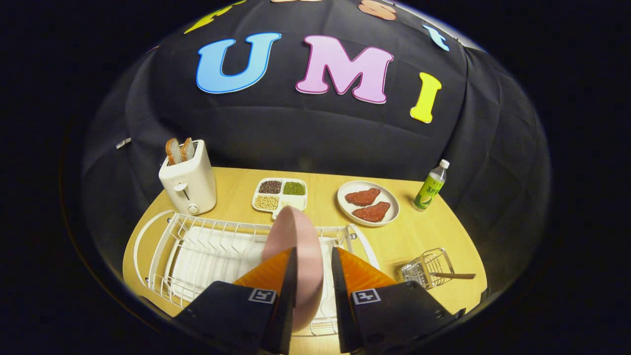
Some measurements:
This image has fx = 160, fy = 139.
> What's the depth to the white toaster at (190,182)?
28.0 centimetres
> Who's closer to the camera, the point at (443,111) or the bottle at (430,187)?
the bottle at (430,187)
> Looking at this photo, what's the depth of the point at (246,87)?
38.4 centimetres
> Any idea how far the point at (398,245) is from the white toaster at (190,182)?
53.8 centimetres
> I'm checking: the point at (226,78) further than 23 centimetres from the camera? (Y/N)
Y
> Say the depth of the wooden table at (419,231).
39.5 centimetres
